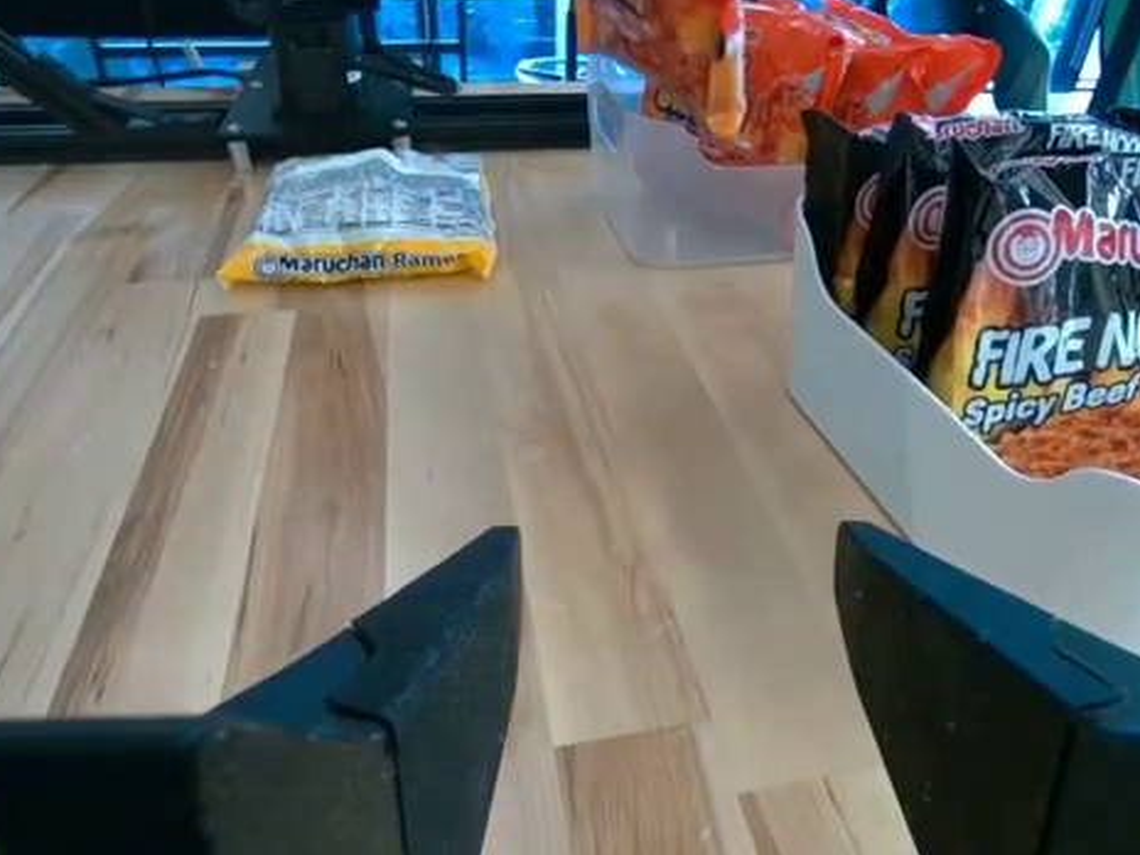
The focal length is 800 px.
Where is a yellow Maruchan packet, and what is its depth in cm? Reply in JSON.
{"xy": [377, 212], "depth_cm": 41.2}
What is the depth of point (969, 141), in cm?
25.9
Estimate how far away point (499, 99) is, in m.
0.614
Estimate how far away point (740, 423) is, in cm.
33.1
